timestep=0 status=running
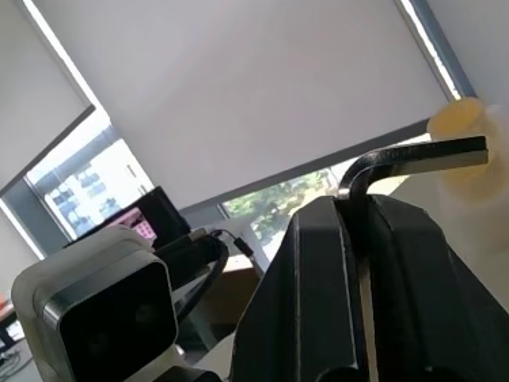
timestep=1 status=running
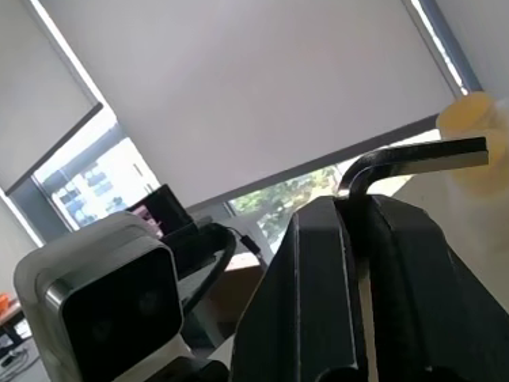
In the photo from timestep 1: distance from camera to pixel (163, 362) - 0.197 m
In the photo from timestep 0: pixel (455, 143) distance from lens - 0.097 m
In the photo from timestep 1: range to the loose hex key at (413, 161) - 0.097 m
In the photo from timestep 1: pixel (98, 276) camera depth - 0.170 m
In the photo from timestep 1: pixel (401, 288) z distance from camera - 0.066 m
